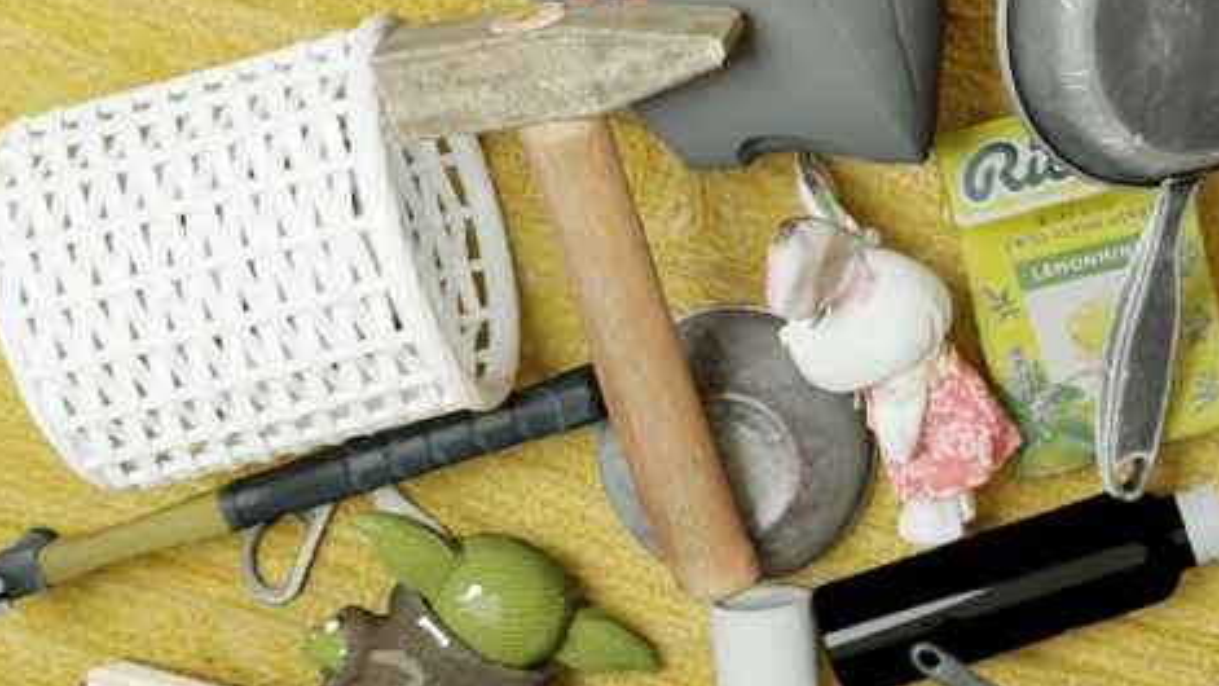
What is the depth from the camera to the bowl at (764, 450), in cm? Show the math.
Opposite edges: (595, 443), (873, 443)
True size parallel to the image plane ≈ 13.8 cm
Size in the image = 873 - 595 = 278 px
Focal length ≈ 2370 px
Distance = focal length * true size / size in the image = 2370 * 13.8 / 278 = 117.6 cm
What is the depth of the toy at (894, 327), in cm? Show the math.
Opposite edges: (795, 164), (988, 481)
True size parallel to the image plane ≈ 17.8 cm
Size in the image = sqrt((988 - 795)^2 + (481 - 164)^2) = 371 px
Distance = focal length * true size / size in the image = 2370 * 17.8 / 371 = 113.7 cm
